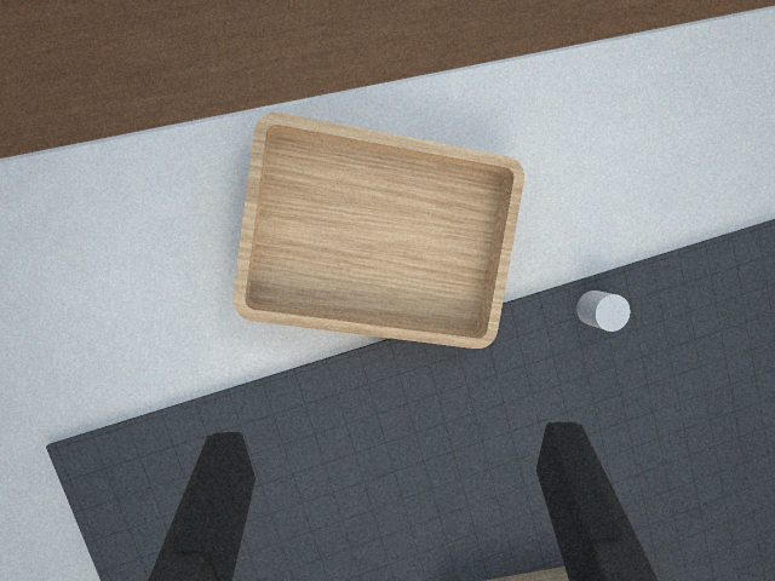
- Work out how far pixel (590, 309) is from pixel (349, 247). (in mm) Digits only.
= 124
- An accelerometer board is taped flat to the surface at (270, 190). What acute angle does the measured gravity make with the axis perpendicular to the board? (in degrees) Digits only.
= 1
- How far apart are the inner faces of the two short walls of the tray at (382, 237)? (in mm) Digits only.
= 111
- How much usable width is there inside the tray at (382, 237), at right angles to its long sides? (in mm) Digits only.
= 79
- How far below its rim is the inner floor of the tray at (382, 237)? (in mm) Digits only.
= 15
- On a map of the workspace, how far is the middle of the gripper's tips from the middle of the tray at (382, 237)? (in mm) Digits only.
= 54
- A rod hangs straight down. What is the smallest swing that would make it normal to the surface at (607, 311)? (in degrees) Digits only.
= 0
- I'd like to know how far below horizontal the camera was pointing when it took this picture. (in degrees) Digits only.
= 79
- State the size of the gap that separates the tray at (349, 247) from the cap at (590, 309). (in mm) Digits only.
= 49
